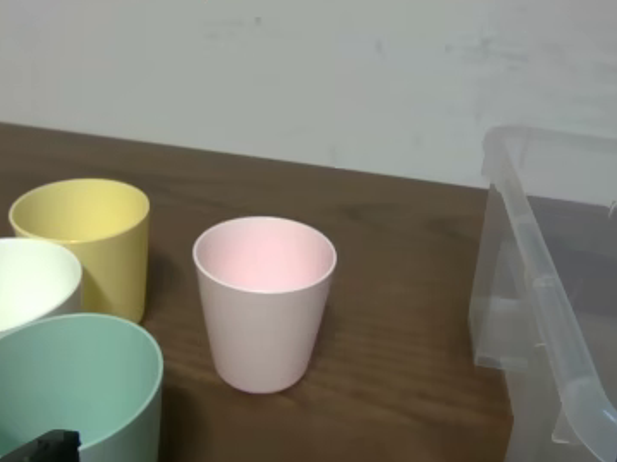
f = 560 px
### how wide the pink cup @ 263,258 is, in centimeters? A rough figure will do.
7 centimeters

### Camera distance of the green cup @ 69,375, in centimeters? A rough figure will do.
25 centimeters

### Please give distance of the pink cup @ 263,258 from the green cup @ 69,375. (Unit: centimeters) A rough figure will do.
13 centimeters

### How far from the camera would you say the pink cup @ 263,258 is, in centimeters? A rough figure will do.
34 centimeters

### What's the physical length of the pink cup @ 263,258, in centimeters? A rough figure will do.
10 centimeters

